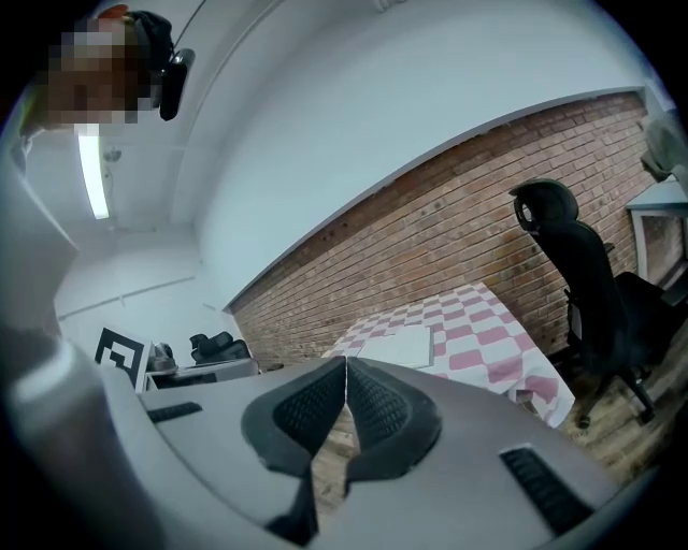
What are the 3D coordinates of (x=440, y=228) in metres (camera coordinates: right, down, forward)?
(0.486, -0.255, 0.765)

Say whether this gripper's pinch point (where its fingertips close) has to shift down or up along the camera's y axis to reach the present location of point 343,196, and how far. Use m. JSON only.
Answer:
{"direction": "up", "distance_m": 0.503}

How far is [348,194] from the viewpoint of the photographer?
32.64 inches

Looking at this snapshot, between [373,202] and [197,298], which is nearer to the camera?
[373,202]

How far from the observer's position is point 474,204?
0.653m

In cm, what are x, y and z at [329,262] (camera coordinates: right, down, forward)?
(-12.8, -10.1, 114.5)

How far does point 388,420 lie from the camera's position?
6.0cm

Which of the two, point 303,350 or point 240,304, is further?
point 240,304

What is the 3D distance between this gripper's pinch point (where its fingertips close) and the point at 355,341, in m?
0.728

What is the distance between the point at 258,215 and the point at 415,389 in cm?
152.0

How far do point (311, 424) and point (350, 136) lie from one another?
1.085 meters

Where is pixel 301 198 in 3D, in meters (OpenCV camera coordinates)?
(-0.302, -0.516, 0.981)

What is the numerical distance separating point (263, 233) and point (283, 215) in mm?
286

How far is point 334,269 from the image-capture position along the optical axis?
3.722 ft

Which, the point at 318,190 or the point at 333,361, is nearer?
the point at 333,361

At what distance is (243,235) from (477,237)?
184.0cm

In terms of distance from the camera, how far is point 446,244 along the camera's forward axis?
767 millimetres

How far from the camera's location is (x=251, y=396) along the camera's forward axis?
2.07 inches

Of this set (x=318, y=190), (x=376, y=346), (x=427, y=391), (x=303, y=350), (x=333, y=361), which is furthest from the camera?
(x=303, y=350)

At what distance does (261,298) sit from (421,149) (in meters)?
1.894

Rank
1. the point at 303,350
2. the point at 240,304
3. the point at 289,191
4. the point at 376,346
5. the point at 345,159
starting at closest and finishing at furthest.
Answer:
the point at 376,346 → the point at 345,159 → the point at 289,191 → the point at 303,350 → the point at 240,304

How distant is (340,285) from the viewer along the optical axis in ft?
3.749

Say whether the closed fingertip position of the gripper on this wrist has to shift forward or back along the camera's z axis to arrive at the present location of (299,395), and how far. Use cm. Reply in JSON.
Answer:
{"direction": "back", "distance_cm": 4.4}

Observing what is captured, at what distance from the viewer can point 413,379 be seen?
0.234 feet

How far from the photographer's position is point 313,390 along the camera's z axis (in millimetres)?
72

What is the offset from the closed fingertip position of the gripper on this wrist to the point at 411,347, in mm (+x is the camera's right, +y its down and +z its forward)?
(219, 184, 390)

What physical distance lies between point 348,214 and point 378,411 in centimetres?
103.6
